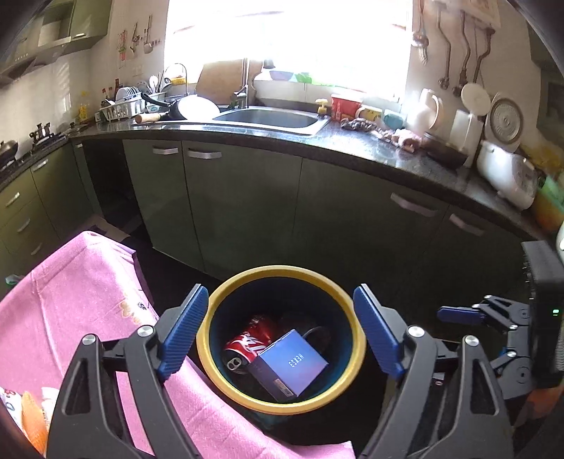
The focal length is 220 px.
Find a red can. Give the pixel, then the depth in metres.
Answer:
(250, 340), 0.316 metres

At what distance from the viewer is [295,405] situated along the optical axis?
189mm

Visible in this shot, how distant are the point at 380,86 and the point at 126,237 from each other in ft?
5.81

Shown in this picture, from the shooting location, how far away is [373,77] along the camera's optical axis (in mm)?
776

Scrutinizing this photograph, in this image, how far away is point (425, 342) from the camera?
0.199ft

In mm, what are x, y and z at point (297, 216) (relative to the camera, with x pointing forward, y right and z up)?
(634, 52, 43)

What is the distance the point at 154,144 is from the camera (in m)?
0.66

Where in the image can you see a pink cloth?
[71, 293]

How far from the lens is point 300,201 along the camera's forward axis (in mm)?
598

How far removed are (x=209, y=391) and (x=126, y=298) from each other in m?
0.16

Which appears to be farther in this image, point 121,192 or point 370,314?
point 121,192

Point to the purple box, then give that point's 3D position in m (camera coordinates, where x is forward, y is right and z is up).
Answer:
[293,364], at (0.249, 0.018, -0.175)

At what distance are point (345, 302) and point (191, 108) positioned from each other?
0.90 m

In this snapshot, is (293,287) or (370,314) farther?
(293,287)

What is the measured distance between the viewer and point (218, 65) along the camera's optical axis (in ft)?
3.01

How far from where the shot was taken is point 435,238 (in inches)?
19.49

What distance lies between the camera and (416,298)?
648 mm

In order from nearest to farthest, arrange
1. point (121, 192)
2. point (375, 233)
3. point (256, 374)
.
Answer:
point (256, 374) < point (375, 233) < point (121, 192)

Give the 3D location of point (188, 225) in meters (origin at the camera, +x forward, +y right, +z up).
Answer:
(0.860, -0.384, 0.028)

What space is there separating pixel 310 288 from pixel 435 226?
402 millimetres

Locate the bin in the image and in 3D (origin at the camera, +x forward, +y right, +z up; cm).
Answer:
[226, 303], at (31.8, -8.3, -11.2)
